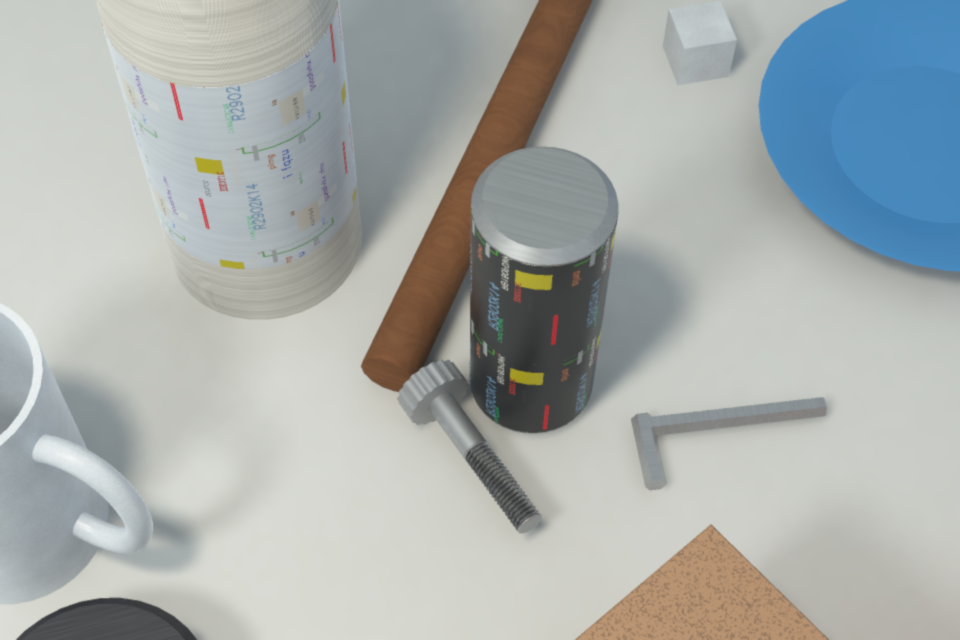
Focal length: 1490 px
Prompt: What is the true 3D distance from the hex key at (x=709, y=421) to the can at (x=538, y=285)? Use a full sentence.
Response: A straight line from the hex key at (x=709, y=421) to the can at (x=538, y=285) would be 0.134 m long.

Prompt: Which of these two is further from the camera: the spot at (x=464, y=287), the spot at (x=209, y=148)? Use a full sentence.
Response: Checking the spot at (x=464, y=287) against the spot at (x=209, y=148), the farther from the camera turns out to be the spot at (x=464, y=287).

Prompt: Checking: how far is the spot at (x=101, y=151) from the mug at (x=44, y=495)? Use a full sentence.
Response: The distance separating the spot at (x=101, y=151) and the mug at (x=44, y=495) is roughly 0.225 m.

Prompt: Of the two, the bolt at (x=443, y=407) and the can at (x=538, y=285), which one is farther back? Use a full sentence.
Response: Of the bolt at (x=443, y=407) and the can at (x=538, y=285), the more distant from the viewpoint is the bolt.

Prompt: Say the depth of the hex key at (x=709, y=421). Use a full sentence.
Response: The estimated depth of the hex key at (x=709, y=421) from the camera is 0.629 m.

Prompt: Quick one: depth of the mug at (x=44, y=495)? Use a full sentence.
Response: The z-distance from the camera to the mug at (x=44, y=495) is 0.542 m.

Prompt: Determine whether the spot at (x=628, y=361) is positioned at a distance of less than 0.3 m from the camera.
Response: Nope.

